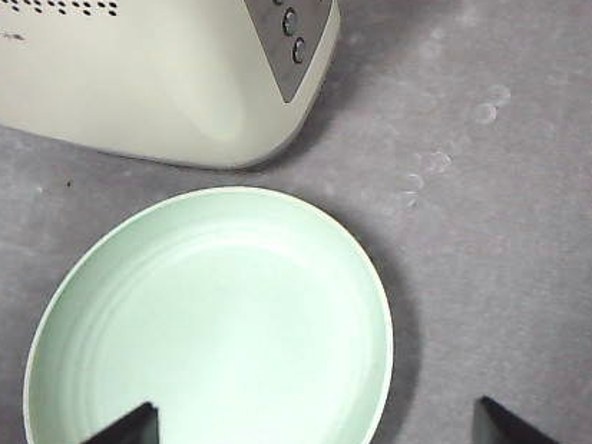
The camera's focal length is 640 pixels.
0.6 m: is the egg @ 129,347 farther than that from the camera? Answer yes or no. not in view
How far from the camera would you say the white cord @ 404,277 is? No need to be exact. not in view
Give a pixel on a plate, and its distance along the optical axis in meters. 220,340, 0.36 m
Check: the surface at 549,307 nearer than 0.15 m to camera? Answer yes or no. no
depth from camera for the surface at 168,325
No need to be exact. 0.37 m
